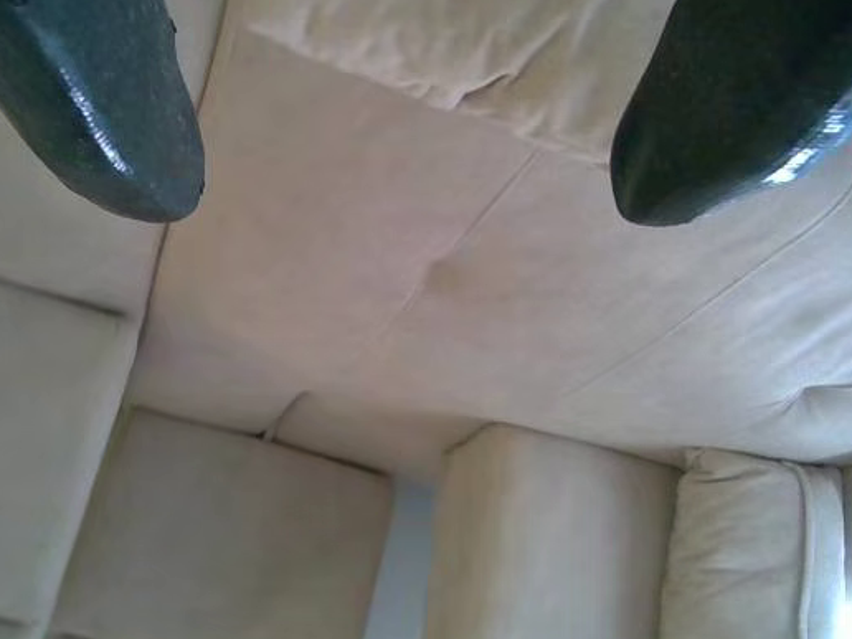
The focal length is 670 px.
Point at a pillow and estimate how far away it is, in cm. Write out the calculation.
Location: (753, 580)
Opposite edges: (669, 550), (842, 565)
Size in pixels = sqrt((842 - 669)**2 + (565 - 550)**2) = 174 px
Real size ~ 23.0 cm
Distance = focal length * real size / size in pixels = 670 * 23.0 / 174 = 88.6 cm
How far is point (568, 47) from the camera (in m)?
0.356
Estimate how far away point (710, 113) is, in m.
0.078
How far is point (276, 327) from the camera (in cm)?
84.8
